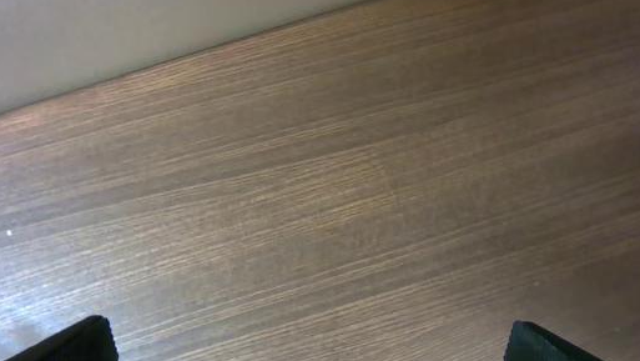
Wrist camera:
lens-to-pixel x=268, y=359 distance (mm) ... 288
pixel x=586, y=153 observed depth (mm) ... 350
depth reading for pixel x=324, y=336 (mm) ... 294
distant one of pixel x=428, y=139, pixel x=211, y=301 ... pixel x=428, y=139
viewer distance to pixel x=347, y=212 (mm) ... 324
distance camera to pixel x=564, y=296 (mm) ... 311
